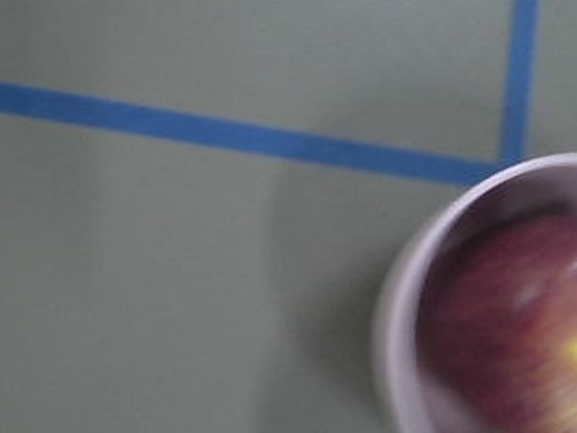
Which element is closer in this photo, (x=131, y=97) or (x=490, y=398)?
(x=490, y=398)

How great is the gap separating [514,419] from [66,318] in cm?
16.8

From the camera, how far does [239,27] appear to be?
1.152 ft

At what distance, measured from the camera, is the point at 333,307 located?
344mm

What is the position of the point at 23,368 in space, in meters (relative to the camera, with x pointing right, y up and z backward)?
(-0.102, -0.059, -0.324)

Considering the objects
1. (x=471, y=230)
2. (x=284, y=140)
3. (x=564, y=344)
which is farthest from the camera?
(x=284, y=140)

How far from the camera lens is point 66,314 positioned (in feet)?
1.078

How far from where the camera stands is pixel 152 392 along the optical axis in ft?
1.078

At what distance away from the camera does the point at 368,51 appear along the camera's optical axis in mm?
364

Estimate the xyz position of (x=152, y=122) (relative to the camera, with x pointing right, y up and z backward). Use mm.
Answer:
(-54, 37, -340)

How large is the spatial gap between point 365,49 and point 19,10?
14.0cm

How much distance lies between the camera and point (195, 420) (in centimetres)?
33.0

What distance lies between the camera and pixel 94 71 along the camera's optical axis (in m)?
0.341

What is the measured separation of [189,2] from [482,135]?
0.431 feet

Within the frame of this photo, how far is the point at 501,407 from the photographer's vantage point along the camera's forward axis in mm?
307

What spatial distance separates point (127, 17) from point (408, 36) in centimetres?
11.5

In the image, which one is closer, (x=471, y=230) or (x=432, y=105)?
(x=471, y=230)

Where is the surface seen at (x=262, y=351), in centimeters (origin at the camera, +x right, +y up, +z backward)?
(-1.0, -5.3, -33.7)

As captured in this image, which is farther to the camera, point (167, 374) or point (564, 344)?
point (167, 374)

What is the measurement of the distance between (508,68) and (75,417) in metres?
0.227

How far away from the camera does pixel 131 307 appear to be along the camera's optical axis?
13.05 inches

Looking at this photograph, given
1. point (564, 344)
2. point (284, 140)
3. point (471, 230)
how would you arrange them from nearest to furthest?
point (564, 344) → point (471, 230) → point (284, 140)

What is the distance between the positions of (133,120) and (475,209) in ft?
0.438
